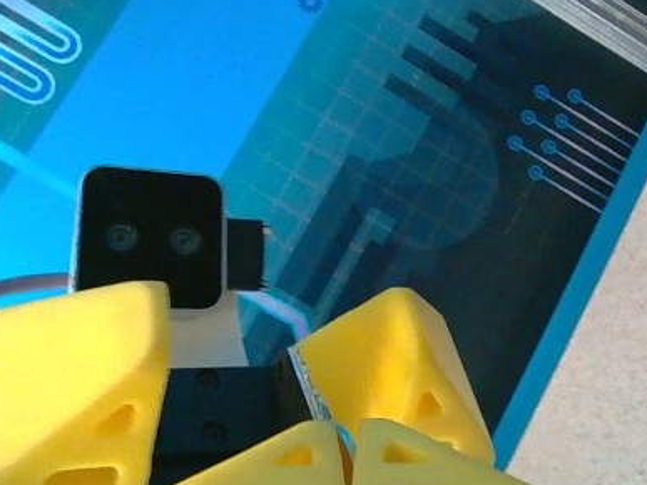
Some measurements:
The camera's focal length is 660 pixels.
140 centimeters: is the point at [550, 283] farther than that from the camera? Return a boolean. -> false
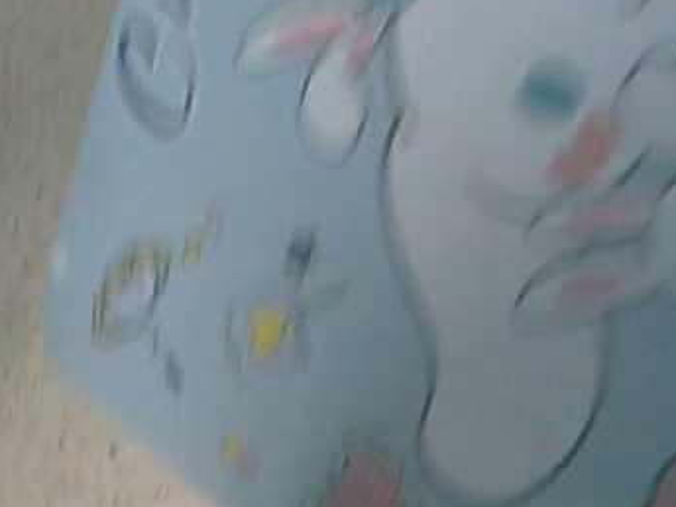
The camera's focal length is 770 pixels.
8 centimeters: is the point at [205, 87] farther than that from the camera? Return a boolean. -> true
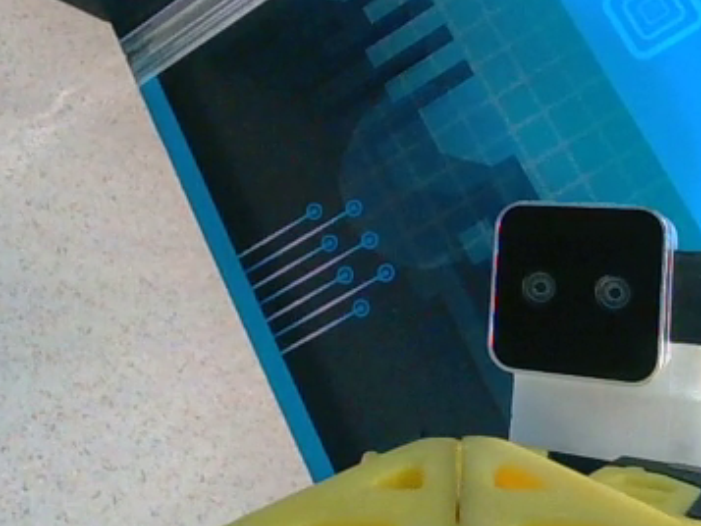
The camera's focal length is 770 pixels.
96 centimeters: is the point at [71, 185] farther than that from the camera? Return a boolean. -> false
